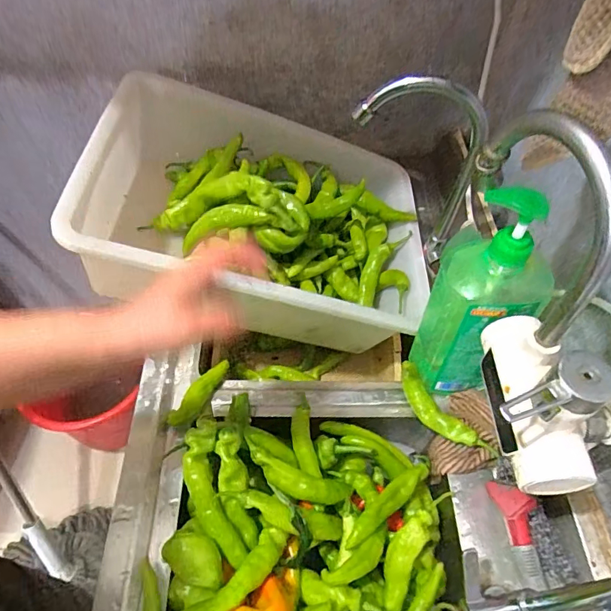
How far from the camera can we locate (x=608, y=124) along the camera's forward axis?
33.3 cm

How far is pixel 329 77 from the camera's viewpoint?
0.735 m

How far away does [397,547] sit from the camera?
1.635 feet

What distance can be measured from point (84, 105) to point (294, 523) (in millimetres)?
803

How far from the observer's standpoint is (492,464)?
1.778ft

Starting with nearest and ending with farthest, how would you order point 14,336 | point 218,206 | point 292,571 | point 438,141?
point 14,336, point 292,571, point 218,206, point 438,141

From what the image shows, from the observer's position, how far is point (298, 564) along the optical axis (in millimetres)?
492

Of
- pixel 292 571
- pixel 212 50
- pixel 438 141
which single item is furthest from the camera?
pixel 438 141

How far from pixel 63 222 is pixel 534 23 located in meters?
0.682

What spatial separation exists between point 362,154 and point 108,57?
0.504 m

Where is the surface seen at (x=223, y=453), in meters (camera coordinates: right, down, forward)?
(-0.089, 0.161, 0.501)

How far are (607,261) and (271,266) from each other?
17.23 inches

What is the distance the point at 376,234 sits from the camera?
2.522 ft

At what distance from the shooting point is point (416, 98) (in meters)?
0.755

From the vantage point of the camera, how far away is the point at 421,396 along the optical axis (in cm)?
57.0

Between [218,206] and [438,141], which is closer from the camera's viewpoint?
[218,206]

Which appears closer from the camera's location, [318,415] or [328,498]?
[328,498]

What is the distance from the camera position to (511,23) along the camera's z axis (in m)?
0.660

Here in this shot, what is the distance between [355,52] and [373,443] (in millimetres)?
569

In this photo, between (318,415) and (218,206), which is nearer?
(318,415)

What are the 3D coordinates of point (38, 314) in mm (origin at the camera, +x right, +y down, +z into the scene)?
(-203, 7, 351)

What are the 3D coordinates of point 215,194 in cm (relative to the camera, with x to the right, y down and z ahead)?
(-12.5, -15.4, 64.7)

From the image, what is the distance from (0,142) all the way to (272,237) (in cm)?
70.6
